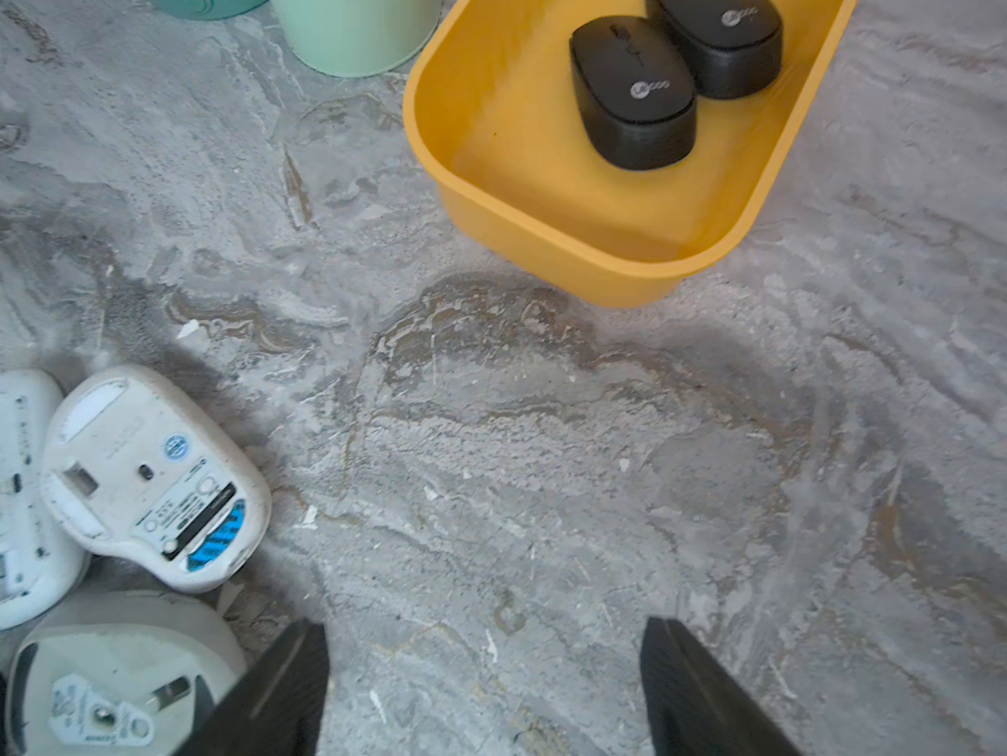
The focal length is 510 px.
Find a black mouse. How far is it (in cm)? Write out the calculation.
Pixel: (631, 75)
Edge pixels: (620, 16), (650, 168)
Size in the image = √((650 − 620)² + (168 − 16)²) = 155 px
True size ≈ 9.0 cm
Depth = focal length × true size ÷ size in the image = 510 × 9.0 ÷ 155 = 29.6 cm
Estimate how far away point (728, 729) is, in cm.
6.5
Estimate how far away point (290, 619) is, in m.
0.235
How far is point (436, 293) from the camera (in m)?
0.276
